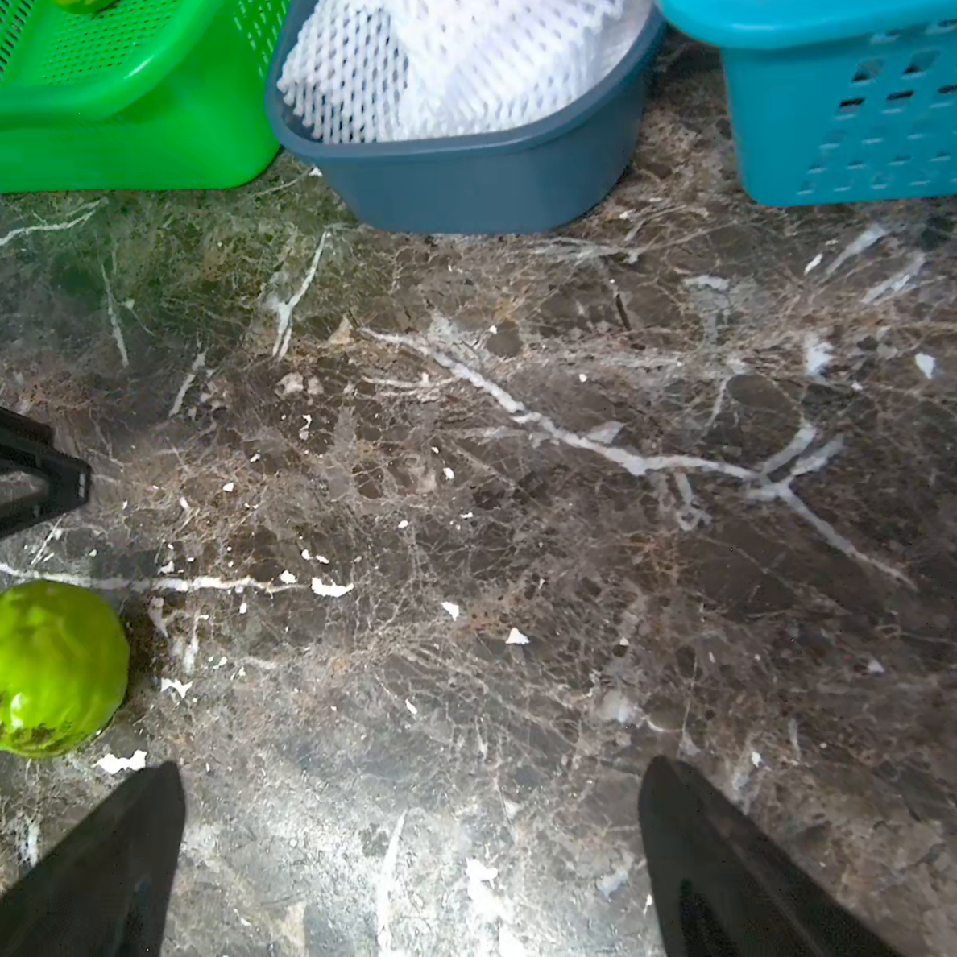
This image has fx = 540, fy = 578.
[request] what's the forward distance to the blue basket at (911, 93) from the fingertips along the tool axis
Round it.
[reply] 11 cm
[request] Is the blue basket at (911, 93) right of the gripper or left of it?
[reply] right
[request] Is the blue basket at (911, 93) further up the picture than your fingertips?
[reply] yes
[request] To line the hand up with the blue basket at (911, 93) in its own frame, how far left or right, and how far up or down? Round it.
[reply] 14 cm to the right, then 11 cm up
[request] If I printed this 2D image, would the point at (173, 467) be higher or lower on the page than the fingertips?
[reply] higher
